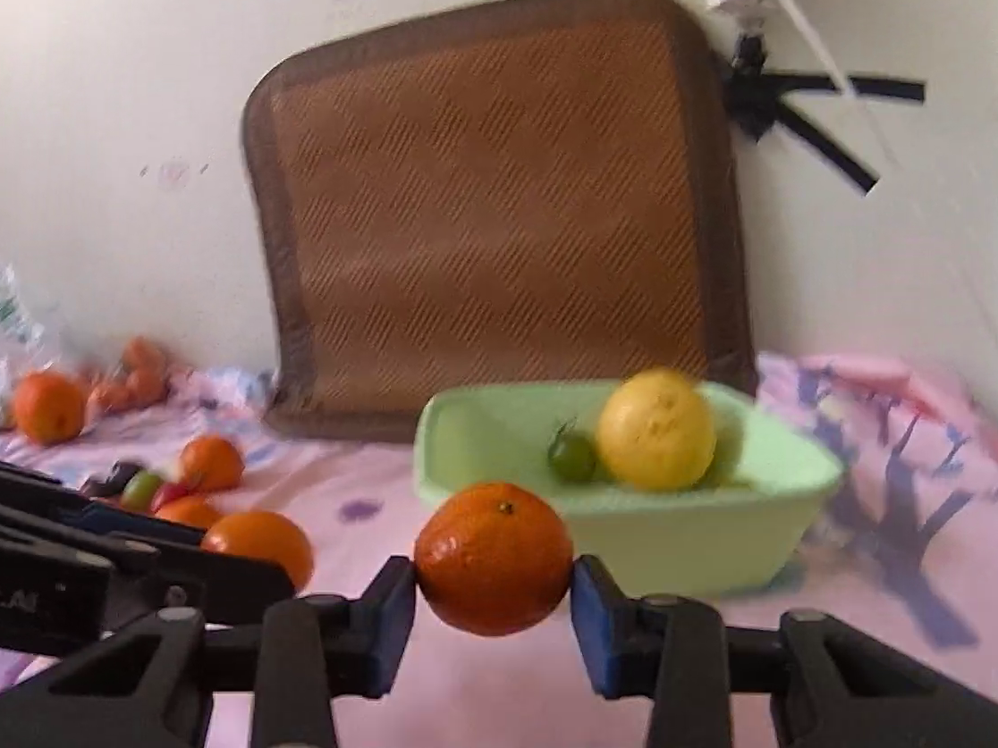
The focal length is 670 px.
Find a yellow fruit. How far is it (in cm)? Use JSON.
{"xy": [656, 423], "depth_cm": 33.3}
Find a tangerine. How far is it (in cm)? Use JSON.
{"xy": [493, 556], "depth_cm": 13.9}
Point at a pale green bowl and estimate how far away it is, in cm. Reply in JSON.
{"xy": [726, 535], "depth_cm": 23.6}
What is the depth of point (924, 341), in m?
0.456
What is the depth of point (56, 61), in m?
0.549
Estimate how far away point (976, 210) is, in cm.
41.2
